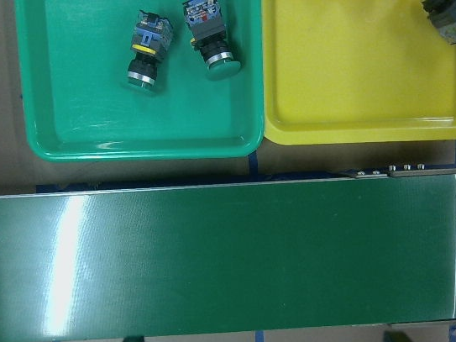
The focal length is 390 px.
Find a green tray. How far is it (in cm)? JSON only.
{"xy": [86, 113], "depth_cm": 43.0}
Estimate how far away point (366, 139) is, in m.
0.413
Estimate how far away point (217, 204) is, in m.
0.381
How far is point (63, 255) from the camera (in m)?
0.386
